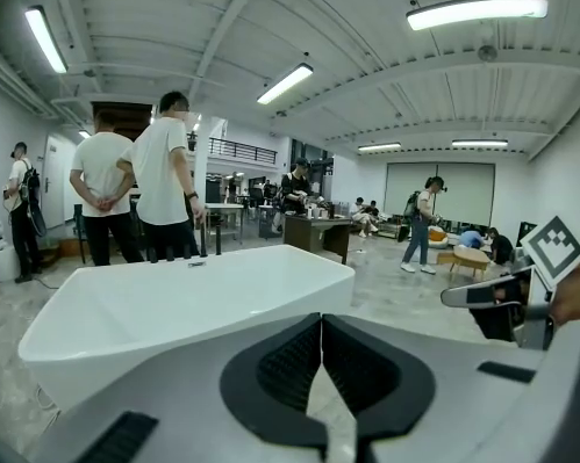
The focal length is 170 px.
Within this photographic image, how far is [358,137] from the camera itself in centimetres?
414.3

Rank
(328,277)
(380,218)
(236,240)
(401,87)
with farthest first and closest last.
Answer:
(380,218), (236,240), (401,87), (328,277)

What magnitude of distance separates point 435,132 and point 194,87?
15.443 ft

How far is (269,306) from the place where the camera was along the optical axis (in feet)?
2.06

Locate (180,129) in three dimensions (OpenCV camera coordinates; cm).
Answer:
(-69.2, -61.7, 92.9)

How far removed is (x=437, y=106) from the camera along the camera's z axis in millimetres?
2030

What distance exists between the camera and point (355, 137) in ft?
13.88

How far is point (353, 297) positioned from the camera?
66.65 inches

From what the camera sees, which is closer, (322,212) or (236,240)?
(322,212)

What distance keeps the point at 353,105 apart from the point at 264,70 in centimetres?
177.8

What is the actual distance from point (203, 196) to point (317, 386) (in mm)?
3412

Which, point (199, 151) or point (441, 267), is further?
point (199, 151)

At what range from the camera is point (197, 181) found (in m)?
3.16

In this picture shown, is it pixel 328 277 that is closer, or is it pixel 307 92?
pixel 328 277

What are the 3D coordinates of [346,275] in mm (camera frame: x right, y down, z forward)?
(309, 247, 915)

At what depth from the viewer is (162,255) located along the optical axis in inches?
41.95

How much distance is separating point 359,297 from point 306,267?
40.64 inches

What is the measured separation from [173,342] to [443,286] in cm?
275.2

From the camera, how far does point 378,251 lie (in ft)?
11.32

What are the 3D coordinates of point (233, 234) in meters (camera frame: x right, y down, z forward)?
(-1.329, 0.083, 4.083)

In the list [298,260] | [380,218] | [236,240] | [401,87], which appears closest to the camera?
[298,260]

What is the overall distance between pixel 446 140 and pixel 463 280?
3598 mm

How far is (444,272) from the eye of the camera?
2.18 meters
